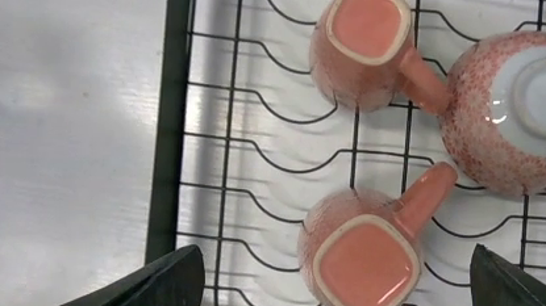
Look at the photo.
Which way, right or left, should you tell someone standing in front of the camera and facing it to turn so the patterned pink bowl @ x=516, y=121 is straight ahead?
left

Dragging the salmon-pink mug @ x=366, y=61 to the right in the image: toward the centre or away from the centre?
away from the centre

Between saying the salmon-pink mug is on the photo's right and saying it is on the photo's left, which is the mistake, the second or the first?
the second

